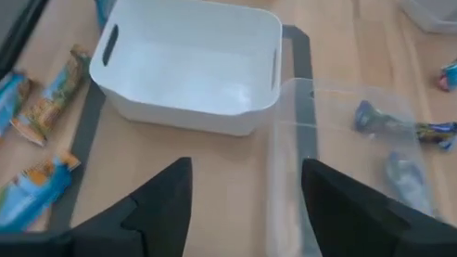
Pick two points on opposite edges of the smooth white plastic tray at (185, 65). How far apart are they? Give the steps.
True size: about 15.1 cm
Edges: (177, 126), (196, 0)
Apparent size = sqrt((196 - 177)^2 + (126 - 0)^2) = 127 px
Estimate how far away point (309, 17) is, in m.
0.477
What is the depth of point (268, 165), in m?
0.361
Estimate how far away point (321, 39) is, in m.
0.458
